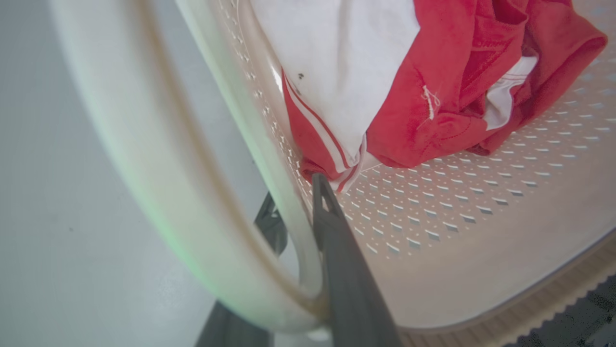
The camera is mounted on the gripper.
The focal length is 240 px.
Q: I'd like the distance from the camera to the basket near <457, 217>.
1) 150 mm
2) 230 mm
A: 1
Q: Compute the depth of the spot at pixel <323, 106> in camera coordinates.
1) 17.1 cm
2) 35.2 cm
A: 1
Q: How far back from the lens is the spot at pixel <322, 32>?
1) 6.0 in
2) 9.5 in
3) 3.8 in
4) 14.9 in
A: 1
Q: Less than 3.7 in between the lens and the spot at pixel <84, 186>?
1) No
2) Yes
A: 1
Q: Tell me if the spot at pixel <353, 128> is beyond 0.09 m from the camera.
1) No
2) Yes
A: 2
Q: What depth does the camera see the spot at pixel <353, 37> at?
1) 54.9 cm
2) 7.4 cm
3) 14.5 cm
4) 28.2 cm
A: 3
